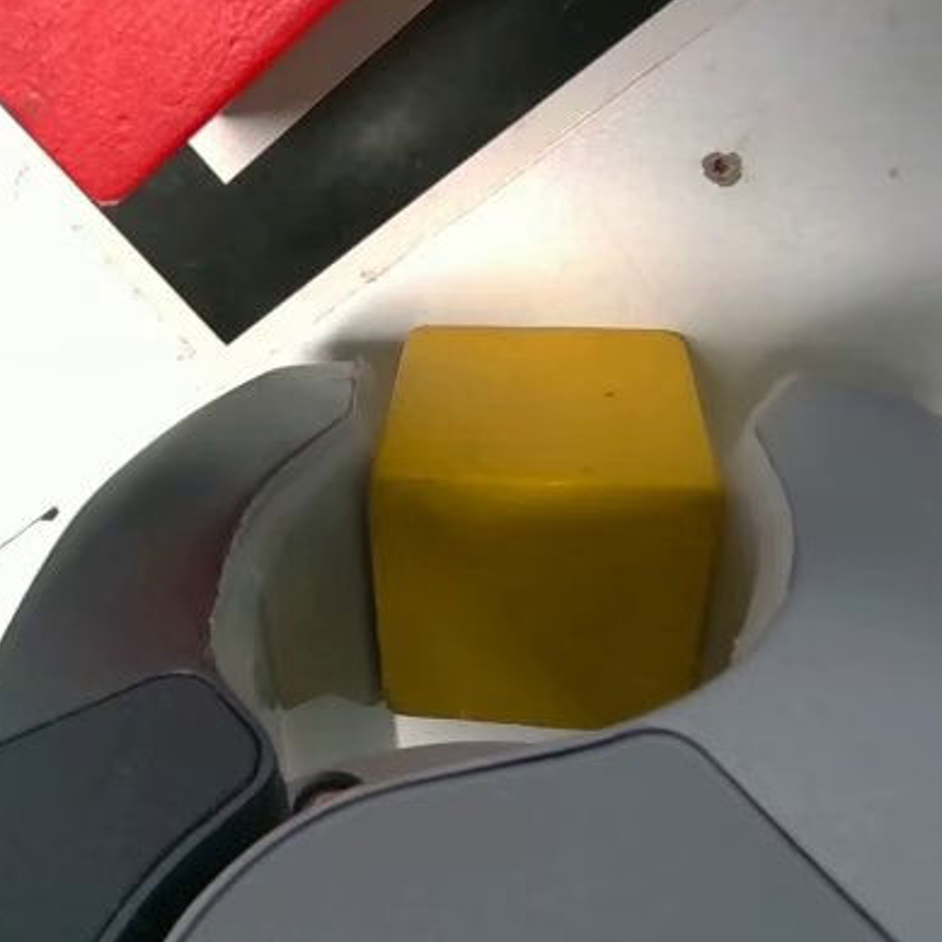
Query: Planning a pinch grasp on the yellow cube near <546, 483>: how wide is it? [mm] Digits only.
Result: 39
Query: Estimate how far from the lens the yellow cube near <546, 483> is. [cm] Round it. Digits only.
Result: 10
